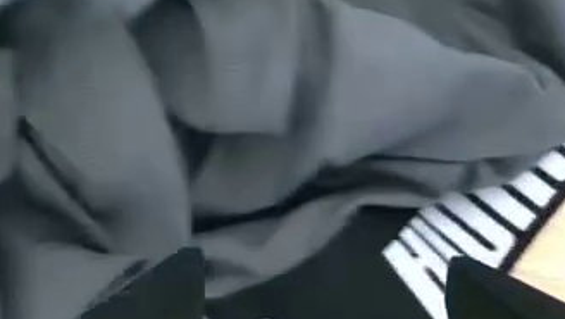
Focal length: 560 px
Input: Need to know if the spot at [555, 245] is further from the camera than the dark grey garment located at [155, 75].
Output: yes
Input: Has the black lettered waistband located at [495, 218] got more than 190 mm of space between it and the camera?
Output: no
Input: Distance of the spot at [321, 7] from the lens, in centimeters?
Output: 12.9 cm
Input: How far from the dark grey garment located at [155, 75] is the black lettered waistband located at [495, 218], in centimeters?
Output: 9.0 cm
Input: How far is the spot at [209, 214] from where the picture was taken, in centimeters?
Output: 13.5 cm
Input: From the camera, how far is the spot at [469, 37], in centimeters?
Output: 13.5 cm
